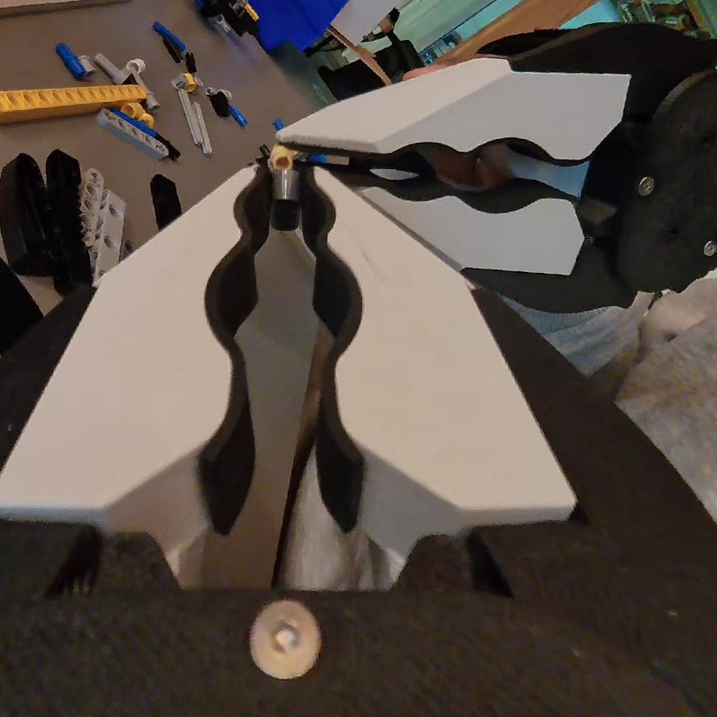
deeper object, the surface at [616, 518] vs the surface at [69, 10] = the surface at [69, 10]
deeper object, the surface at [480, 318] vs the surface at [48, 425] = the surface at [480, 318]
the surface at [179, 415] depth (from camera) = 75 mm
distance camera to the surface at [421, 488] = 72 mm
